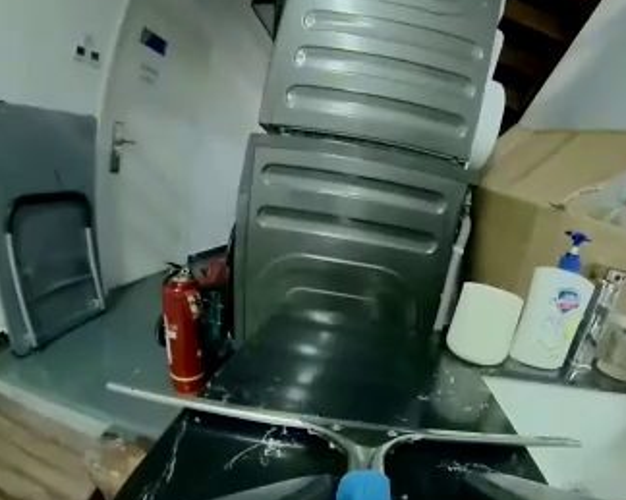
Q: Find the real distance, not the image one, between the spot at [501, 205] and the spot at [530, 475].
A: Roughly 57.2 cm
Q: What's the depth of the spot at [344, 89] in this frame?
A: Roughly 65.0 cm
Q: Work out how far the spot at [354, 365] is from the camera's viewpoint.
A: Roughly 29.6 cm
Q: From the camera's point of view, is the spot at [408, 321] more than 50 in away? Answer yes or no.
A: No
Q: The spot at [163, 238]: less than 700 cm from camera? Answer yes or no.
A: Yes
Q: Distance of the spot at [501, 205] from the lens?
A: Roughly 56.5 cm
